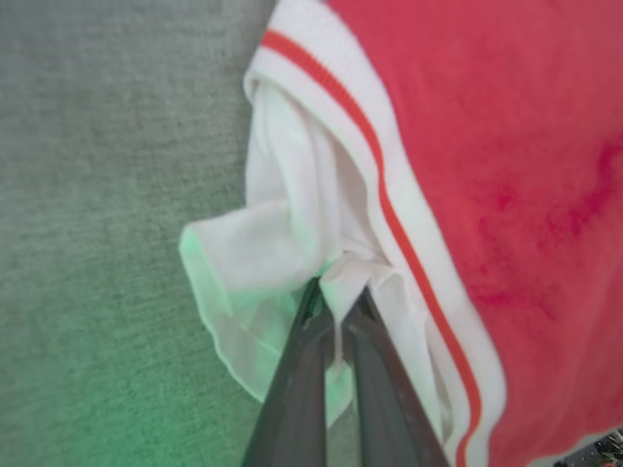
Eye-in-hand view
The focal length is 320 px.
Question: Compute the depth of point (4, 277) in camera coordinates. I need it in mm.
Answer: Point (4, 277) lies at roughly 81 millimetres from the camera.

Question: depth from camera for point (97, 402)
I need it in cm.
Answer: Along the camera's viewing axis, point (97, 402) is 9.0 centimetres out.

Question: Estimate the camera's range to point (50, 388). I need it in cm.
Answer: Measured from the camera, point (50, 388) is 8.6 centimetres away.

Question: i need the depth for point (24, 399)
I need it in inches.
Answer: Point (24, 399) appears at a camera distance of 3.3 inches.

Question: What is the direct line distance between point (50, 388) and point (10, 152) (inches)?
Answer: As the crow flies, point (50, 388) to point (10, 152) is 2.4 inches.

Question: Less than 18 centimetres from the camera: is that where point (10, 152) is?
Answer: yes

